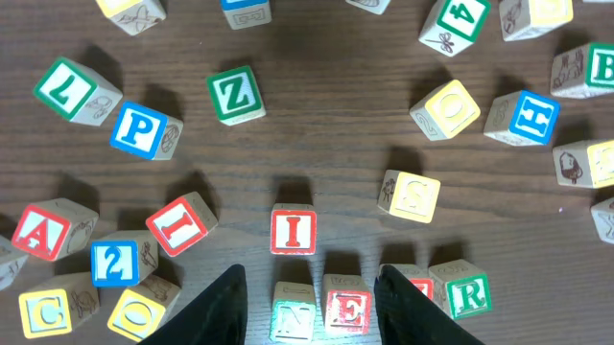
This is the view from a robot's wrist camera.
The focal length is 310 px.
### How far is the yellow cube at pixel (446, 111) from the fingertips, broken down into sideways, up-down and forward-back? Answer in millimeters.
right 93, up 17, forward 135

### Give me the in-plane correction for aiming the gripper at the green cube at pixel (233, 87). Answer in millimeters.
left 48, up 33

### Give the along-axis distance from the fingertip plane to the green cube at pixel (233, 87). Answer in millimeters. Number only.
132

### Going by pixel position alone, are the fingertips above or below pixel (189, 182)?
below

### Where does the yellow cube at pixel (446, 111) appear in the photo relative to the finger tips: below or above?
above

